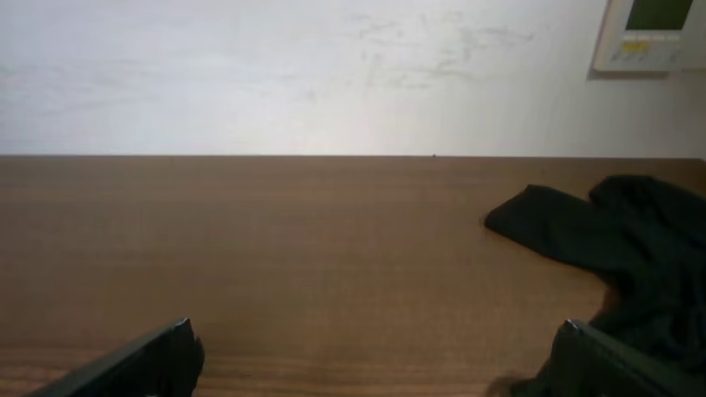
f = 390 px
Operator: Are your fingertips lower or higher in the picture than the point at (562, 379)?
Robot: The fingertips are higher in the picture.
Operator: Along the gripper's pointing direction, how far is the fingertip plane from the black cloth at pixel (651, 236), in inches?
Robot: I'd say 11 inches.
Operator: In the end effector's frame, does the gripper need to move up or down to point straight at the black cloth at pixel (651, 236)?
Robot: It's down.
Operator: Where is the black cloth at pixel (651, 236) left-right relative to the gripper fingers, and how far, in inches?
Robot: That's 12 inches right.
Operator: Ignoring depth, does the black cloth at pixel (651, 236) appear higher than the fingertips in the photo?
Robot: Yes.
